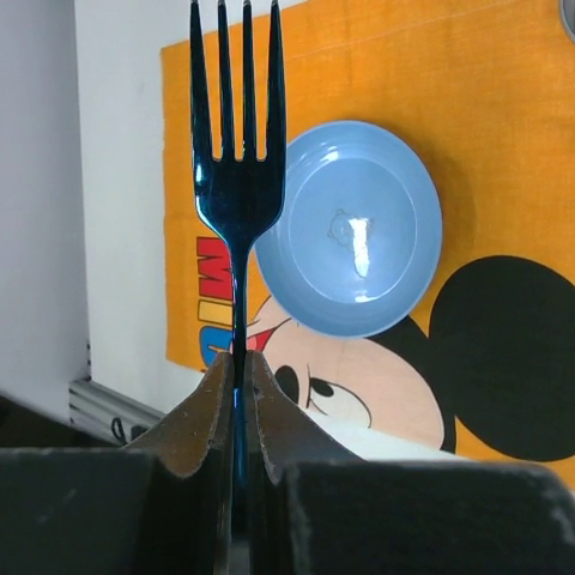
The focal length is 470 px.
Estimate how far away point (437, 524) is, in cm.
3.1
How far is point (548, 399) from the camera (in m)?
0.359
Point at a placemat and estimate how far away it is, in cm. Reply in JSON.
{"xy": [512, 362], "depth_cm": 37.3}
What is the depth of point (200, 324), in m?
0.612
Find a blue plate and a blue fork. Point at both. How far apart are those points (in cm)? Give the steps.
Blue plate: pixel (346, 258), depth ≈ 45.6 cm
Blue fork: pixel (237, 192), depth ≈ 13.1 cm
Offset across the image ≈ 9.6 cm
Depth offset = 45.6 - 13.1 = 32.5 cm
Distance = √(offset across the image² + depth offset²) = √(9.6² + 32.5²) = 33.9 cm
